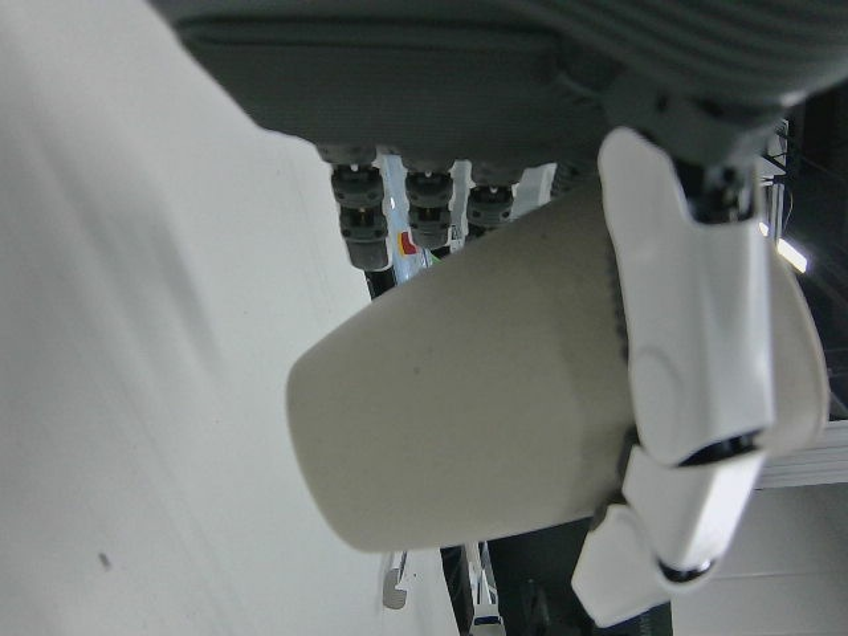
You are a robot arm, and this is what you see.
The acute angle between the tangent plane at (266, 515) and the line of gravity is 90°.
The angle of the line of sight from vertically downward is 79°.
